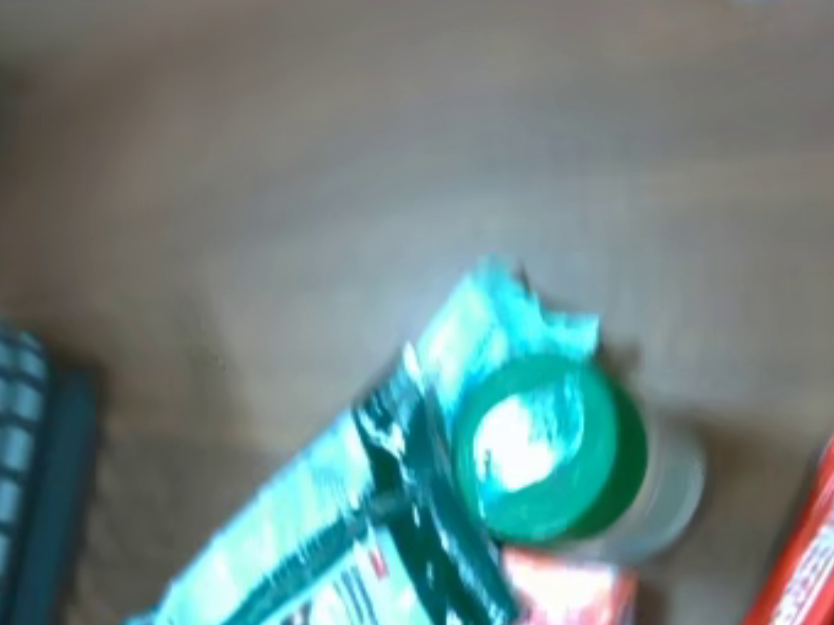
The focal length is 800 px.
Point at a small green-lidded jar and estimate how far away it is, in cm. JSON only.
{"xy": [577, 471], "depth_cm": 25.1}
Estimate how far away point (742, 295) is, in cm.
32.1
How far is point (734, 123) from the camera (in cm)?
33.8
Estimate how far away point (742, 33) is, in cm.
34.5
